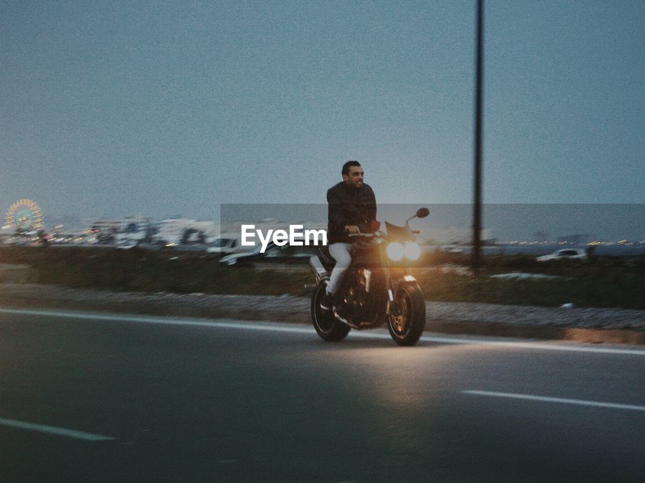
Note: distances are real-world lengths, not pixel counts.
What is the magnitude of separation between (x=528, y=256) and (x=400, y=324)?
51.9 feet

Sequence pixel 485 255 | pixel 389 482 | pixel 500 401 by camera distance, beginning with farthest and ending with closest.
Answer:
pixel 485 255 → pixel 500 401 → pixel 389 482

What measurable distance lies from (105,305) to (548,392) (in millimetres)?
12120

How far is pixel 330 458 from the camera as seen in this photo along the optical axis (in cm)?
705

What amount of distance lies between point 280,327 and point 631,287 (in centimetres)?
617

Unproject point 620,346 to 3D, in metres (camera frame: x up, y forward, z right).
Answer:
(-1.25, 13.74, 3.54)

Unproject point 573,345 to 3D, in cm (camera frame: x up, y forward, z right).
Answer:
(-125, 1386, 300)

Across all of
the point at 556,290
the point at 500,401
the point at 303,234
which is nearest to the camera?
the point at 500,401

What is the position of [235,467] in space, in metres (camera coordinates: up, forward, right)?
(-1.33, 6.86, -0.51)

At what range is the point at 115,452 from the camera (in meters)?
7.34

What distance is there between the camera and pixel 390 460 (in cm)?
697

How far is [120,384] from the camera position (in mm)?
10484

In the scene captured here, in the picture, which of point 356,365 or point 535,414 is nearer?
point 535,414

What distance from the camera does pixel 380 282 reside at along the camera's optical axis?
13560 mm

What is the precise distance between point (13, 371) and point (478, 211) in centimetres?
1105

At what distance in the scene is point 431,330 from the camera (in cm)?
1599

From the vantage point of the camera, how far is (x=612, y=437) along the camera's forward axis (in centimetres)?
772

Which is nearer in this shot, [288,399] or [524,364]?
[288,399]

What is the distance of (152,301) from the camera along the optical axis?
802 inches

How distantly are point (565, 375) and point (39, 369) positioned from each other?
5131 millimetres

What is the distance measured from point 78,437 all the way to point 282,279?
16043 mm

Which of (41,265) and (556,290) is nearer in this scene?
(556,290)

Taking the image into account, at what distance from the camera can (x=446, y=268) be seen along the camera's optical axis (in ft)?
76.1
